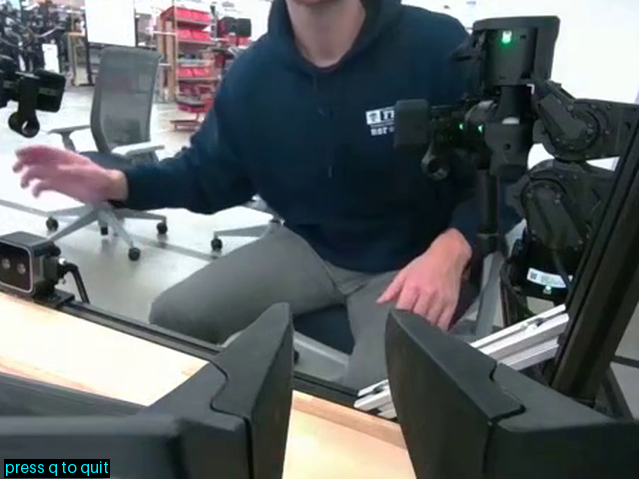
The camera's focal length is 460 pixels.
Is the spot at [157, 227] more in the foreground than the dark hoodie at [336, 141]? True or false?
false
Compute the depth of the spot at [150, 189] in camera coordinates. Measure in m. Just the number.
0.82
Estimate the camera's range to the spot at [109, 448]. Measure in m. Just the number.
0.03
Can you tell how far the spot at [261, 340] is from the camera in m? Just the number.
0.08
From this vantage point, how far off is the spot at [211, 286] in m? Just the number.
0.91
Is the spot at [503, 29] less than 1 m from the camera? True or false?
true
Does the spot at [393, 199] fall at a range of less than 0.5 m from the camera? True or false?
false
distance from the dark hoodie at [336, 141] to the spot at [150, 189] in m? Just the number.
0.35
